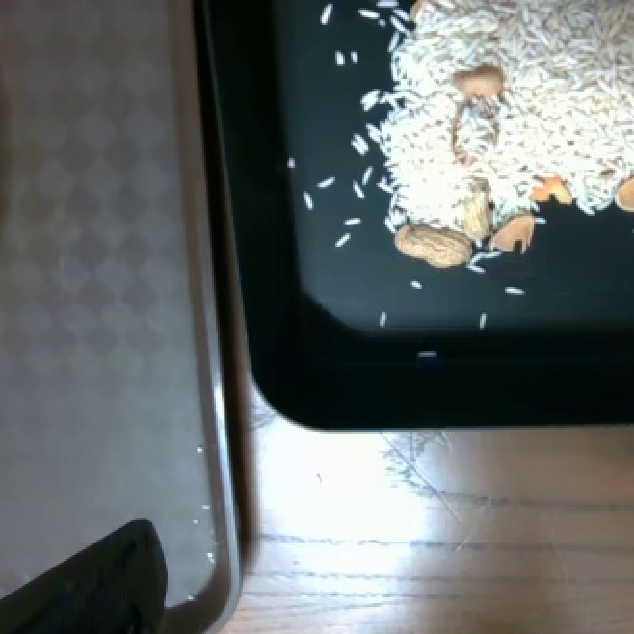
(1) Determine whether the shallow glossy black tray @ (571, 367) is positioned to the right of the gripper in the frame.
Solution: yes
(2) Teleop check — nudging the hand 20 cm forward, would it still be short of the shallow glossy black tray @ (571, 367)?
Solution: no
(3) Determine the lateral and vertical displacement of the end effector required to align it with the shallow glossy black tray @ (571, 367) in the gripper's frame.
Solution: right by 6.1 cm / down by 3.6 cm
